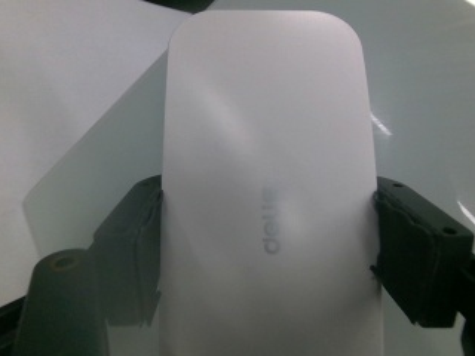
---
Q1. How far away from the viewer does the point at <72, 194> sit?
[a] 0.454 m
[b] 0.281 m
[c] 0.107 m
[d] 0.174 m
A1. [d] 0.174 m

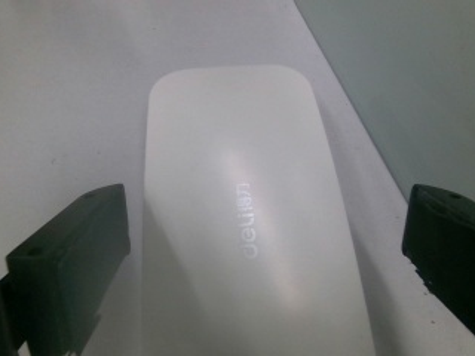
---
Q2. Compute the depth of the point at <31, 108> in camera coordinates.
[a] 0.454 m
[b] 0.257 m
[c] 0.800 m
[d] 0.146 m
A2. [d] 0.146 m

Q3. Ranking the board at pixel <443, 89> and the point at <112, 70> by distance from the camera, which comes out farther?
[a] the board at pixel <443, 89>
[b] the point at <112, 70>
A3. [b] the point at <112, 70>

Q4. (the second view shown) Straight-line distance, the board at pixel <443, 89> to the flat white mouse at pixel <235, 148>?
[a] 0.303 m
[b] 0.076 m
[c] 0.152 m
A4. [b] 0.076 m

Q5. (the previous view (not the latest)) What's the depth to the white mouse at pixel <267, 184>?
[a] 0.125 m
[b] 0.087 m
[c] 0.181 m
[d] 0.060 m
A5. [b] 0.087 m

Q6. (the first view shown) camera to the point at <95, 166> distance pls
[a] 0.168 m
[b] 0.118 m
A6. [a] 0.168 m

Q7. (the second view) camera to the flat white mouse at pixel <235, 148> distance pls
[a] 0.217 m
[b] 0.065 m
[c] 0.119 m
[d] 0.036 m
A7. [c] 0.119 m

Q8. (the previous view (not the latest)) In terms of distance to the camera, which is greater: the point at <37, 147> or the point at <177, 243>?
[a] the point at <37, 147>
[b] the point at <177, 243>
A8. [a] the point at <37, 147>

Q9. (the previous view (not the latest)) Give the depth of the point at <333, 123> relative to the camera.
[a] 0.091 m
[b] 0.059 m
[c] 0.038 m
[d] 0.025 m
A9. [a] 0.091 m

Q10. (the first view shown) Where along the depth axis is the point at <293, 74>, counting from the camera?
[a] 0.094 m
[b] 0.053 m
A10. [a] 0.094 m

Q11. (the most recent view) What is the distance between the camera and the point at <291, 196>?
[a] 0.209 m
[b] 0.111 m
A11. [b] 0.111 m

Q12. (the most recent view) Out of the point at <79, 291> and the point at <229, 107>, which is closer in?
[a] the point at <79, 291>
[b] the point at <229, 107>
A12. [a] the point at <79, 291>

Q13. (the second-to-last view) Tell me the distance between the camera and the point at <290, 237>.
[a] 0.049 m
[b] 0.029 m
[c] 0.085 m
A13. [c] 0.085 m

